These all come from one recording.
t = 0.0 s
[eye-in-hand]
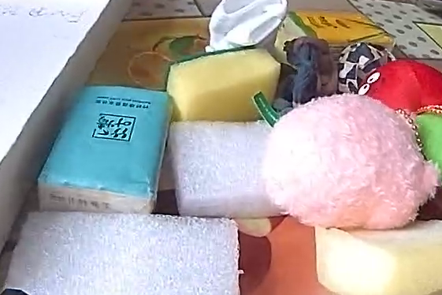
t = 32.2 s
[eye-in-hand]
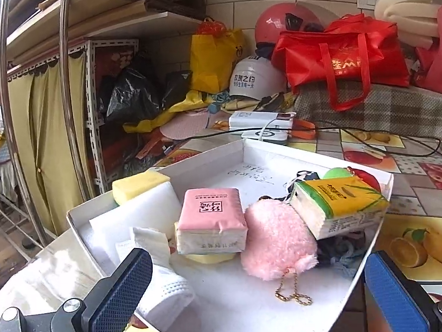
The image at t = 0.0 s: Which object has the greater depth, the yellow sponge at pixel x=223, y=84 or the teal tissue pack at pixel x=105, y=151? the yellow sponge
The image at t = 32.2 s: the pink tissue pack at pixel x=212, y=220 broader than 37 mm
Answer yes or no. yes
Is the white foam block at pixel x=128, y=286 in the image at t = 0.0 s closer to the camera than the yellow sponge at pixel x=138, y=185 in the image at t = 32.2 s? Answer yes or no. yes
